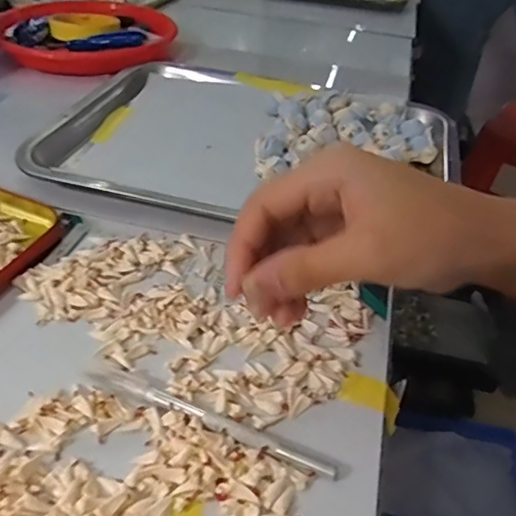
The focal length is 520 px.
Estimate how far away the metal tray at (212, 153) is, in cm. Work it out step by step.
Edge pixels: (61, 116), (458, 182)
Real size: about 36.5 cm
Size in the image = sqrt((458 - 61)^2 + (182 - 116)^2) = 402 px
Depth = focal length * real size / size in the image = 520 * 36.5 / 402 = 47.2 cm
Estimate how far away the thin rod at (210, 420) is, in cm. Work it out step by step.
Edge pixels: (87, 369), (337, 470)
Real size: about 13.7 cm
Size in the image = sqrt((337 - 87)^2 + (470 - 369)^2) = 270 px
Depth = focal length * real size / size in the image = 520 * 13.7 / 270 = 26.4 cm
